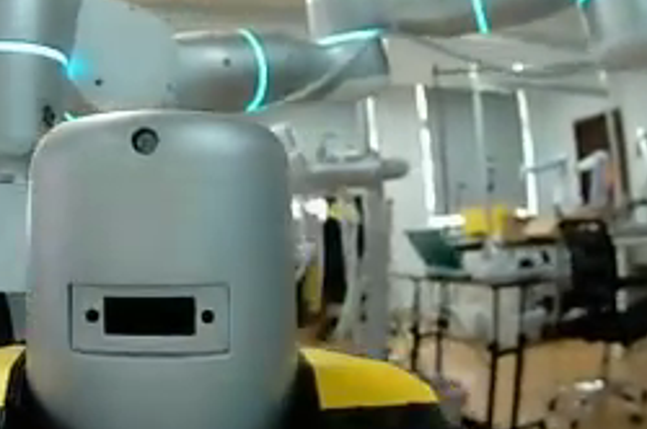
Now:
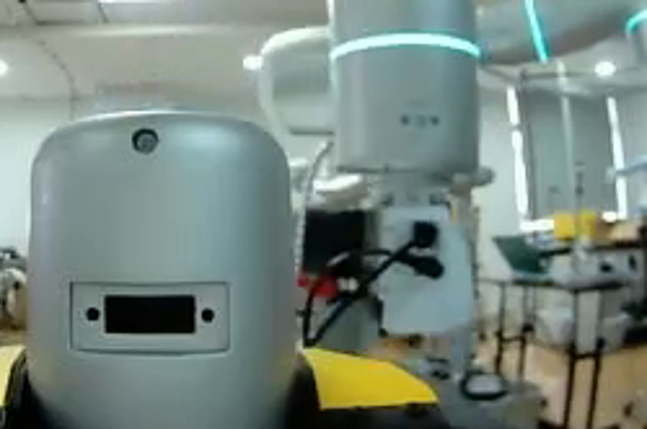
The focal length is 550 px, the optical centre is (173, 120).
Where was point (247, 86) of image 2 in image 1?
[151, 76]
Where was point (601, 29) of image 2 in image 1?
[548, 2]
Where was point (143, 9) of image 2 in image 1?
out of view
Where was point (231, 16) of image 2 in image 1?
[137, 3]
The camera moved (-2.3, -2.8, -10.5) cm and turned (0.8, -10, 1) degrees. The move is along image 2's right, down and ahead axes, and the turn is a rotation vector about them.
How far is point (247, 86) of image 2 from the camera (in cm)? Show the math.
Same point in image 1: (151, 76)
Lens distortion: small
Corrected for the turn = (151, 76) rotated by (-0.8, 10, -1) degrees = (247, 83)
Parallax in y = 83 - 86 = -3 px, too small to triangulate
Estimated depth ~ 556.6 cm
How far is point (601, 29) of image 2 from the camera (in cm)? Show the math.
Same point in image 1: (548, 2)
Lens distortion: too large to triangulate
Estimated depth ~ 58.7 cm
